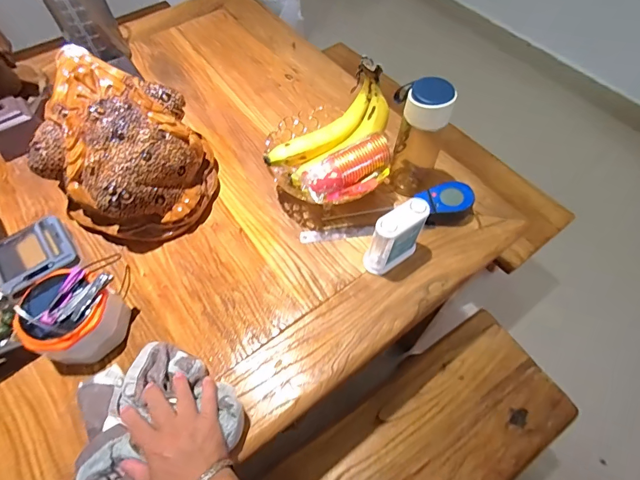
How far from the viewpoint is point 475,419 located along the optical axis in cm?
74.0

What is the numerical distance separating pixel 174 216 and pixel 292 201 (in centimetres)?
19.2

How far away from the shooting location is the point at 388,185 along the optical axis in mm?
659

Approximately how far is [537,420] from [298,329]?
54.6 cm

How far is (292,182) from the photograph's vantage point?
0.594 m

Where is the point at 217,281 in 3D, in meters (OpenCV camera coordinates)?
(-0.156, 0.064, 0.573)

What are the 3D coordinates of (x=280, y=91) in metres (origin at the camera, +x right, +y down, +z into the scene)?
(-0.084, -0.315, 0.793)

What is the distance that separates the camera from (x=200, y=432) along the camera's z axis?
16.07 inches

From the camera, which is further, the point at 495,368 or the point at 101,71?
the point at 495,368

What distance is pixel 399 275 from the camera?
573mm

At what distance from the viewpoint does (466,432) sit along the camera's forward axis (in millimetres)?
728

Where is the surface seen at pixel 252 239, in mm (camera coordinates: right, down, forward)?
(-109, 0, 606)

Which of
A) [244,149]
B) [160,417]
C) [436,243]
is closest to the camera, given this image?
[160,417]

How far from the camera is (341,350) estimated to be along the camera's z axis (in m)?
0.520

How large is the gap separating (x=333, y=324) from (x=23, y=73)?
84.6 centimetres

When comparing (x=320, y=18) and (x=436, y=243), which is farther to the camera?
(x=320, y=18)

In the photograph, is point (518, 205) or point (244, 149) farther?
point (518, 205)

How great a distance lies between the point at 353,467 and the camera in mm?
711

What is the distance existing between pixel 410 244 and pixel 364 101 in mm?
241

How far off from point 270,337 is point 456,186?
38.0 cm

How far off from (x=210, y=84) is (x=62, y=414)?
25.79 inches

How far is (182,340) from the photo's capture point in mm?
529

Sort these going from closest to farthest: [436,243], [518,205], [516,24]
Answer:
[436,243] → [518,205] → [516,24]
